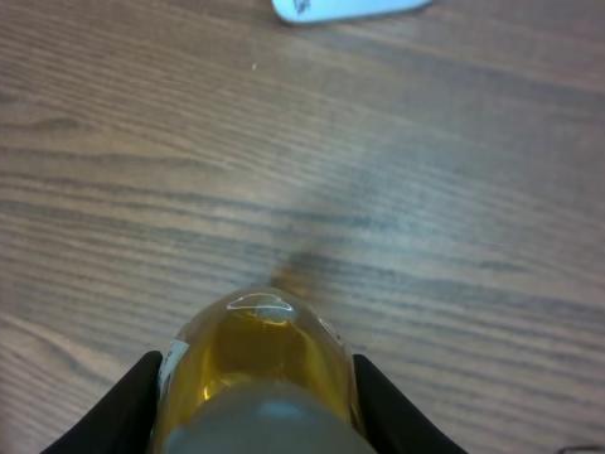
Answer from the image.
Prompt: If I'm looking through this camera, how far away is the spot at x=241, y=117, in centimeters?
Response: About 22.4 cm.

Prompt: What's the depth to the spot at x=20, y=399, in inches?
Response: About 8.5 in.

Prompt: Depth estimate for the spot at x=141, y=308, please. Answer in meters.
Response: About 0.218 m.

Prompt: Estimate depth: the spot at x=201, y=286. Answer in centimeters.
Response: About 21.8 cm.

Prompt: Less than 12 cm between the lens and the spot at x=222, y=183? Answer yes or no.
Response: No.

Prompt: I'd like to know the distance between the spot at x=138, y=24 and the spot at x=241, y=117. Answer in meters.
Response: About 0.086 m.

